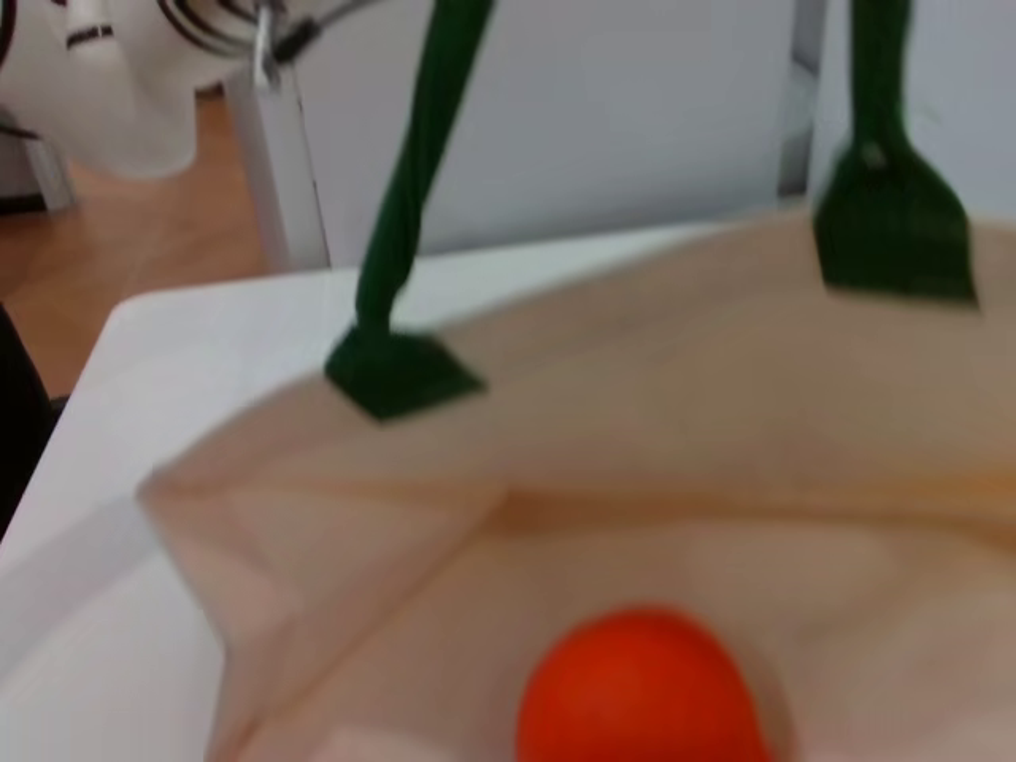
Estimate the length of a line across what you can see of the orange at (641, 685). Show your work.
Physical size ~ 7.7 cm
Endpoints: (527, 685), (746, 685)
Apparent size = 746 - 527 = 219 px
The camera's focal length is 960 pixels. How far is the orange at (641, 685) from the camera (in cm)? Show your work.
Depth = focal length * physical size / apparent size = 960 * 7.7 / 219 = 33.8 cm
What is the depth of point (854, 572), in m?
0.44
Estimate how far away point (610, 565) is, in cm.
45.5
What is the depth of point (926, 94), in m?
0.65
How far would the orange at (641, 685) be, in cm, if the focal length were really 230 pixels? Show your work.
Depth = focal length * physical size / apparent size = 230 * 7.7 / 219 = 8.1 cm
